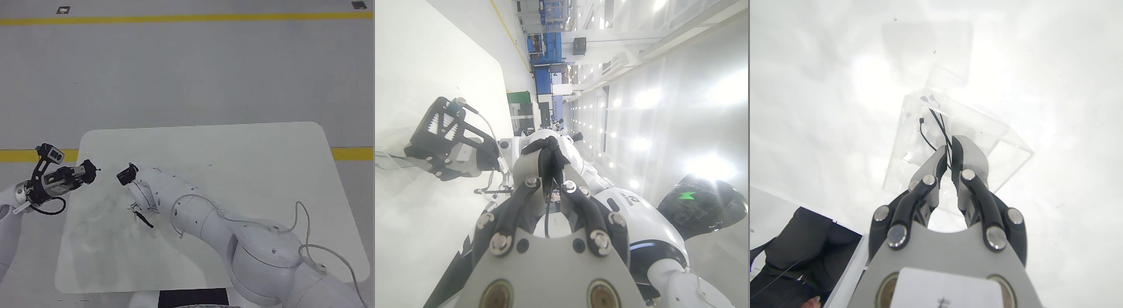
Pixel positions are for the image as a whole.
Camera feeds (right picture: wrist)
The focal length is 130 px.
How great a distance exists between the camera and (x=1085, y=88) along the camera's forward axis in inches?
4.11

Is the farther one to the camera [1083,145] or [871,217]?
[871,217]

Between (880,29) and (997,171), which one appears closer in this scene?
(880,29)

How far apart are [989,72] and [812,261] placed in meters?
1.183

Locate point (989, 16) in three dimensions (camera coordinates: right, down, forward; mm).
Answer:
(29, -87, 89)

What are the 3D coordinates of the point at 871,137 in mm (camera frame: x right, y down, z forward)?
(-87, -8, 146)

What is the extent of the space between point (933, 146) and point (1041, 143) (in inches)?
4.41

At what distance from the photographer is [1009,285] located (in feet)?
0.154

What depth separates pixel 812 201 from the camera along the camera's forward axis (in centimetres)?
21.4

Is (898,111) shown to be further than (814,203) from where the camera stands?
No

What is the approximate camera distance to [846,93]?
0.124m

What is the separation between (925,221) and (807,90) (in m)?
0.165

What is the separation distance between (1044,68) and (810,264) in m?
1.217

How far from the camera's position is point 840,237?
739 millimetres

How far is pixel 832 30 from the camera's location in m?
0.101

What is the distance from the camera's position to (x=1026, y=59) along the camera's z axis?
3.88 inches

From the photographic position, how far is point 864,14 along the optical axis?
0.311 feet
